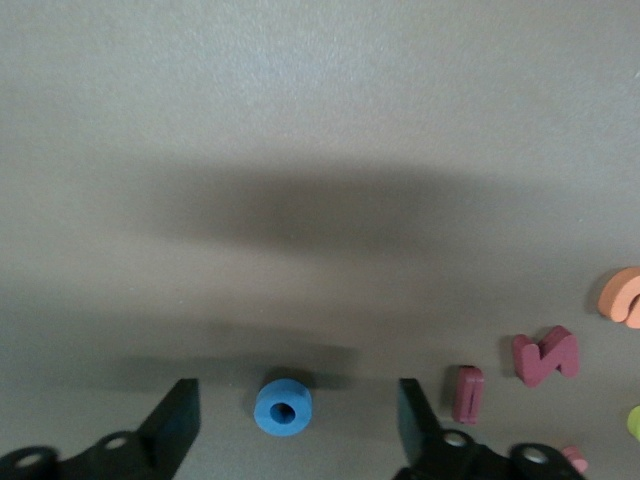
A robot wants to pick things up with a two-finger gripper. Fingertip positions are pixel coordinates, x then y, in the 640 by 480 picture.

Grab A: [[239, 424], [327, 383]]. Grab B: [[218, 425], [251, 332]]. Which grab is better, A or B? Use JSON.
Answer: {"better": "A", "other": "misses"}

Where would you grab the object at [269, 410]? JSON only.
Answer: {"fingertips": [[231, 403], [335, 407]]}

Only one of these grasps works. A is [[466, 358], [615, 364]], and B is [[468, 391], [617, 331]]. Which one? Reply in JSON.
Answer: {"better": "A", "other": "blocked"}

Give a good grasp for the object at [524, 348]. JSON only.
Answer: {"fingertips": [[493, 341], [594, 363]]}

